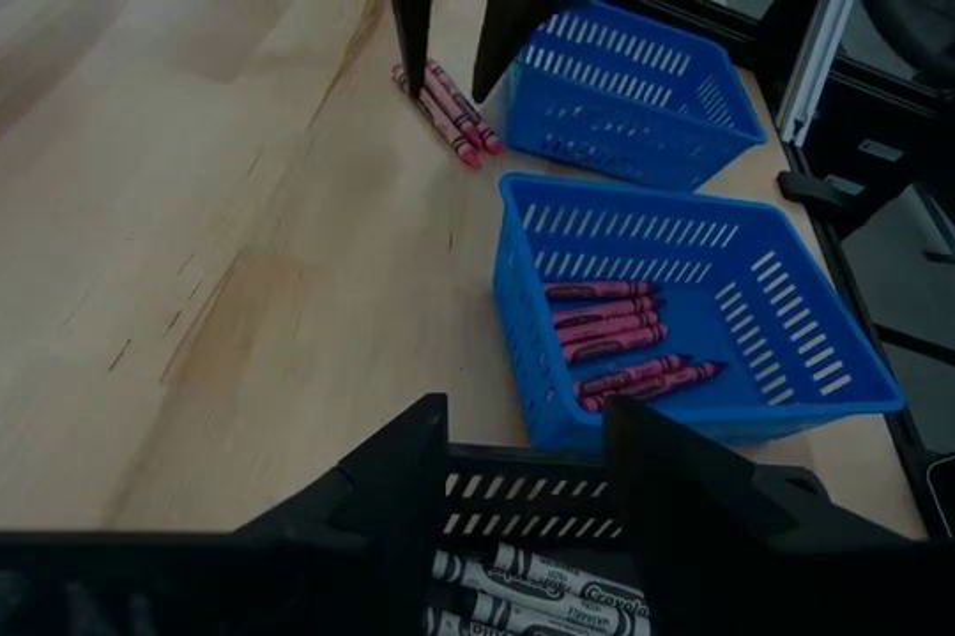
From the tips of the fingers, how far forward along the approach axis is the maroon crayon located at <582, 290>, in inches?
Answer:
6.8 in.
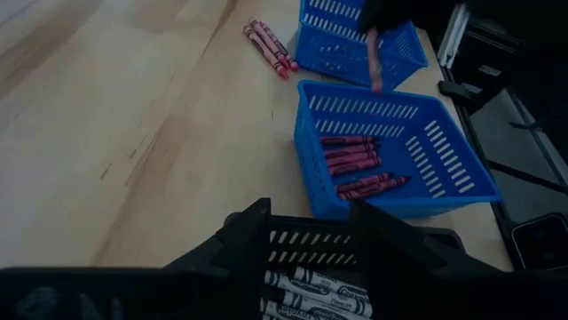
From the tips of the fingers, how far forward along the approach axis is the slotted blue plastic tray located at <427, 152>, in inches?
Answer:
7.0 in.
